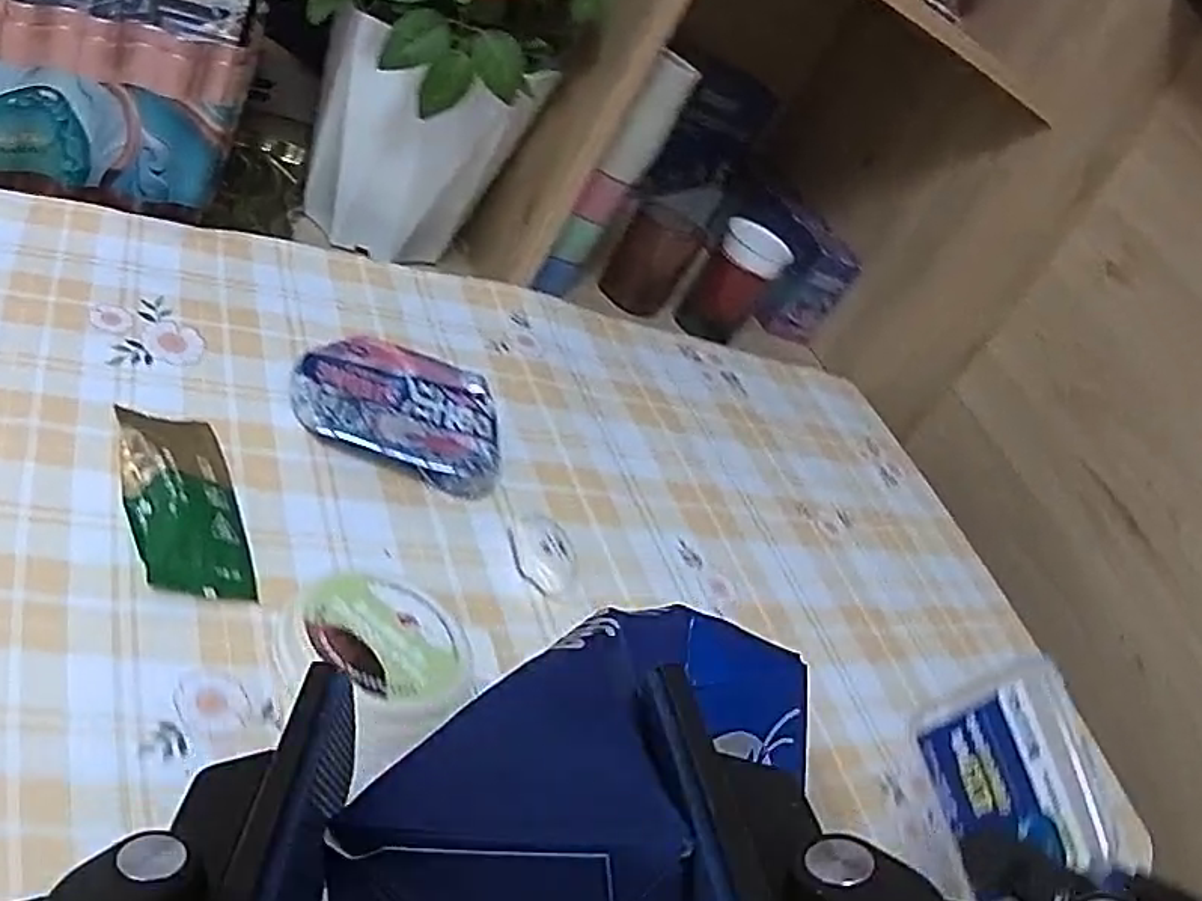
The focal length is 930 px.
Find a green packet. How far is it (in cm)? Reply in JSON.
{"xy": [175, 473], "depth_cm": 40.9}
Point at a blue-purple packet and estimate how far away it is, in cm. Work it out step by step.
Position in the image: (384, 400)
Opposite edges: (299, 362), (498, 450)
Span in the image = √((498 - 299)² + (450 - 362)²) = 218 px
Real span ≈ 12.1 cm
Depth = focal length × real span / span in the image = 930 × 12.1 / 218 = 51.6 cm
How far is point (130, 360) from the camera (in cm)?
47.7
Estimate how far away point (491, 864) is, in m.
0.097
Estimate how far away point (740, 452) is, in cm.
69.3
